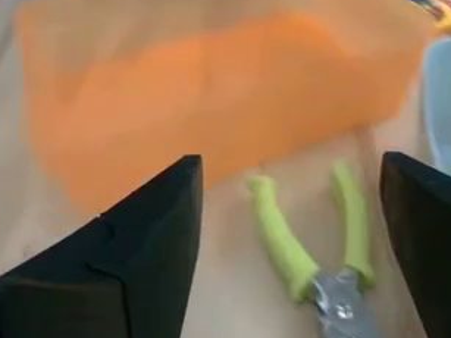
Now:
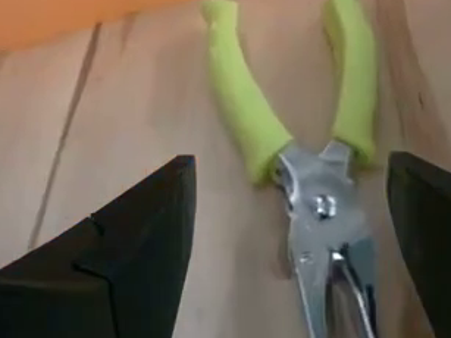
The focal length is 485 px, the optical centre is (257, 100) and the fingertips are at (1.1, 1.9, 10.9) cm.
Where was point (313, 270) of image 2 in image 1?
out of view
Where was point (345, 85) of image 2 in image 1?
[349, 231]
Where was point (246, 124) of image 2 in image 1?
[285, 259]
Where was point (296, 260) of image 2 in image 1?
out of view
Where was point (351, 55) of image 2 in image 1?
[351, 209]
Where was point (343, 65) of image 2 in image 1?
[346, 216]
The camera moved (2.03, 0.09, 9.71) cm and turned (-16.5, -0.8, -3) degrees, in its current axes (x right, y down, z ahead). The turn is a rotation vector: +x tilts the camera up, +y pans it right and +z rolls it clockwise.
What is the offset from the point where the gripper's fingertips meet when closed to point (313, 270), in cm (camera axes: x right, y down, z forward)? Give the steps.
In image 1: out of view, so can't triangulate
Depth ≈ 14.0 cm
Right of the camera = (x − centre x) × depth / focal length = (313 − 257) × 14.0 / 485 = 1.6 cm
Down from the camera = (y − centre y) × depth / focal length = (270 − 100) × 14.0 / 485 = 4.9 cm
From the fingertips = (right, down, depth) − fingertips = (1.6, 4.9, 14.0) − (1.1, 1.9, 10.9) = (0.5, 3.0, 3.1) cm
Between the fingers? no
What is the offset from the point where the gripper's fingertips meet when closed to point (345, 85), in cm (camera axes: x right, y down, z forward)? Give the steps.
In image 1: (349, 231)
Lens distortion: small
Corrected for the turn = (349, 231) rotated by (16.5, 0.8, 3) degrees = (349, 93)
Disparity in y = 93 − 85 = 8 px, too small to triangulate
Depth ≈ 16.5 cm
Right of the camera = (x − centre x) × depth / focal length = (345 − 257) × 16.5 / 485 = 3.0 cm
Down from the camera = (y − centre y) × depth / focal length = (85 − 100) × 16.5 / 485 = -0.5 cm
From the fingertips = (right, down, depth) − fingertips = (3.0, -0.5, 16.5) − (1.1, 1.9, 10.9) = (1.9, -2.4, 5.6) cm
Between the fingers? no
